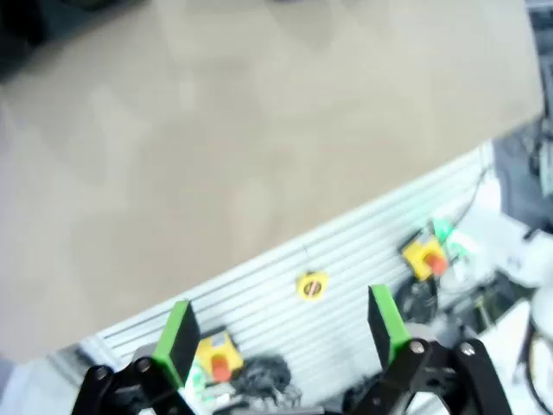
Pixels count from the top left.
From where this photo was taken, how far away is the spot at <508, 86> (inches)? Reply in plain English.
Seen from the camera, the spot at <508, 86> lies at a depth of 17.5 inches.
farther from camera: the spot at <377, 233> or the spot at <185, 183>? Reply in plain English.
Between the spot at <185, 183> and the spot at <377, 233>, the one that lies farther from the camera is the spot at <377, 233>.
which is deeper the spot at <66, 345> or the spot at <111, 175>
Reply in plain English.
Looking at the spot at <66, 345> and the spot at <111, 175>, the one further back is the spot at <66, 345>.
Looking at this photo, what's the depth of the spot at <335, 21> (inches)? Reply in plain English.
The camera is separated from the spot at <335, 21> by 13.5 inches.
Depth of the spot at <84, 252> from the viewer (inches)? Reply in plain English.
From where the picture was taken, the spot at <84, 252> is about 14.1 inches away.
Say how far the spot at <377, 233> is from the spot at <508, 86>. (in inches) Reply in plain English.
In the real scene, the spot at <377, 233> and the spot at <508, 86> are separated by 16.1 inches, point to point.
